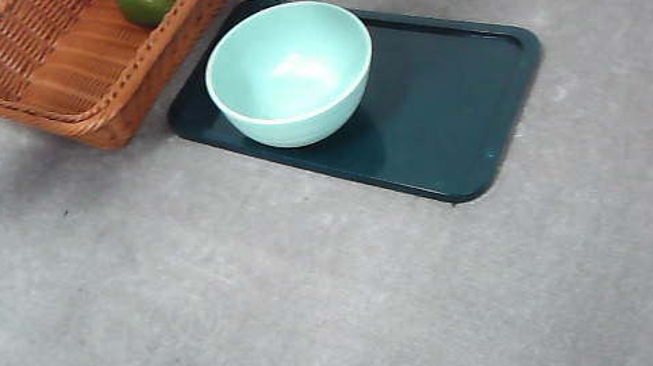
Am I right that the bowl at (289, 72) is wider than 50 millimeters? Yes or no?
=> Yes
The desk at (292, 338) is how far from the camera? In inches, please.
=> 15.5 inches
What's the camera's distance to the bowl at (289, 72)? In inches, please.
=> 19.4 inches
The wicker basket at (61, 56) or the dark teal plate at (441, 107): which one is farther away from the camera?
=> The wicker basket
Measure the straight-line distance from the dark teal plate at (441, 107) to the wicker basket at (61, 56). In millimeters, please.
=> 358 millimeters
